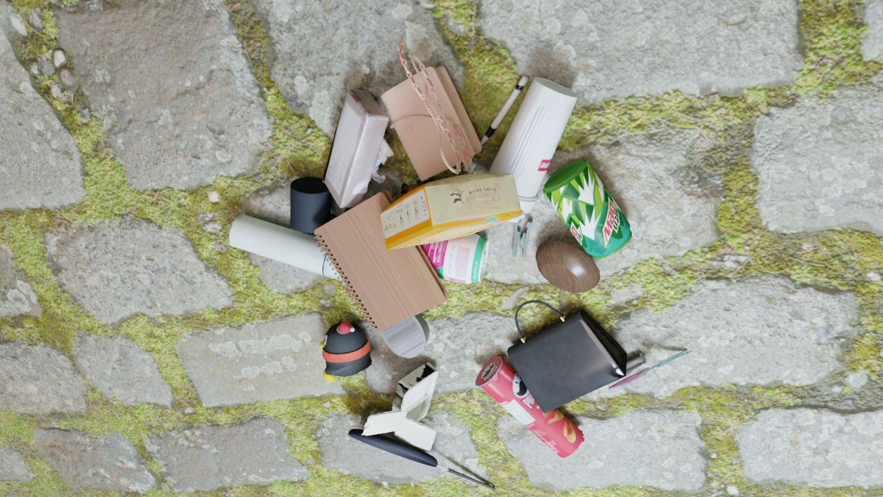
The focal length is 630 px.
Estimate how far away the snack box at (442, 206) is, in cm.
95.4
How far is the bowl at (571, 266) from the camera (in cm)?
106.4
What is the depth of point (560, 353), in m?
1.118
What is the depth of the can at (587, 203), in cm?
100.4
